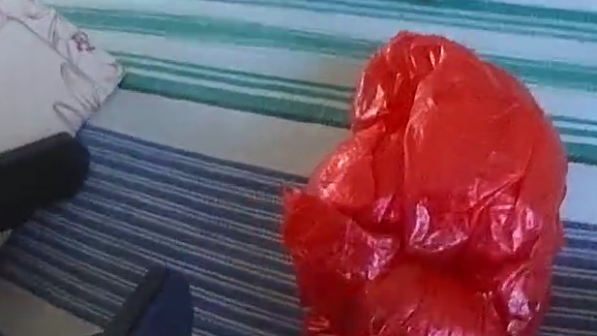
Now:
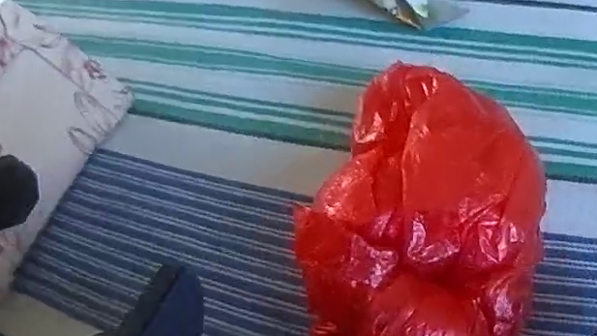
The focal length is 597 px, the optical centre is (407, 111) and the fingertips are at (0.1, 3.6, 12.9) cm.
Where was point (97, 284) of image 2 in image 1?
[87, 272]
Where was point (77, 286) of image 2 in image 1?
[67, 275]
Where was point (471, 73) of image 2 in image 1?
[485, 46]
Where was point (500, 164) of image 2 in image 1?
[515, 142]
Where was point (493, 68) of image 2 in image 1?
[509, 41]
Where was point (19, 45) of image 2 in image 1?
[4, 16]
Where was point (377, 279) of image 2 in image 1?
[375, 270]
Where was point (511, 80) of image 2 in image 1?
[528, 55]
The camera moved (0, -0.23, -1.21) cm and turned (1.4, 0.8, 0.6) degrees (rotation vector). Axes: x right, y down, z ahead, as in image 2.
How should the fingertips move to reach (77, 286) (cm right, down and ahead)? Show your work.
Match in image 1: (67, 275)
Lens distortion: too large to triangulate
Depth by eye ≈ 14.0 cm
Right of the camera ≈ -9.0 cm
Down from the camera ≈ 4.8 cm
From the fingertips = (right, down, depth) - fingertips = (-9.0, 4.8, 14.0) - (0.1, 3.6, 12.9) = (-9.1, 1.2, 1.1) cm
Would closing now pinch that exact spot? no
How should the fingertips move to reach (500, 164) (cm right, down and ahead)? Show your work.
Match in image 1: (515, 142)
Lens distortion: small
Corrected for the turn = (515, 142) rotated by (-1.4, -0.8, -0.6) degrees = (507, 155)
Shift in y = 155 - 164 = -9 px, too small to triangulate
Depth by eye ≈ 11.1 cm
Right of the camera = (x - centre x) · depth / focal length = (500 - 407) · 11.1 / 597 = 1.7 cm
Down from the camera = (y - centre y) · depth / focal length = (164 - 111) · 11.1 / 597 = 1.0 cm
From the fingertips = (right, down, depth) - fingertips = (1.7, 1.0, 11.1) - (0.1, 3.6, 12.9) = (1.6, -2.6, -1.8) cm
Would closing now pinch that exact spot? no
